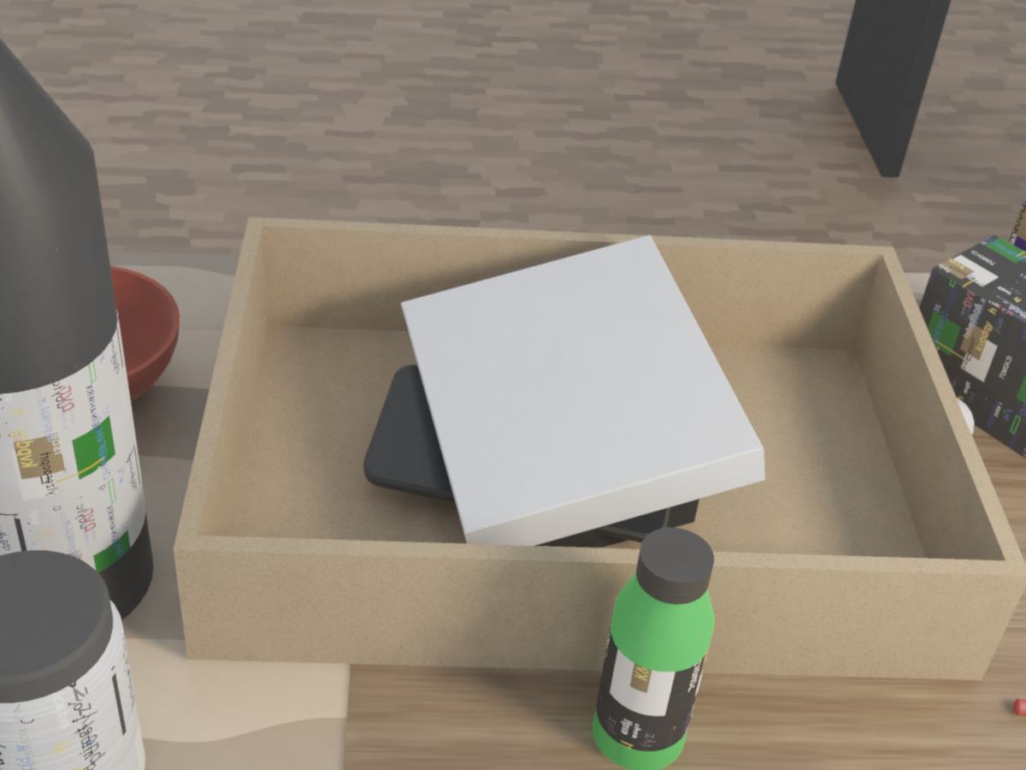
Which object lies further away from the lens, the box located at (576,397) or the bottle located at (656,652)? box
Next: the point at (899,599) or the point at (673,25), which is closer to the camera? point at (899,599)
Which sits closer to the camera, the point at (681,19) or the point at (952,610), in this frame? point at (952,610)
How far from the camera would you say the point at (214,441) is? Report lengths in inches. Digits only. 25.2
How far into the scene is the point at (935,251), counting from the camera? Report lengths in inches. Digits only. 92.7
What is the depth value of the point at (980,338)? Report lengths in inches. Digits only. 30.6
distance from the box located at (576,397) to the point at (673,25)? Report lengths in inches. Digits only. 96.4
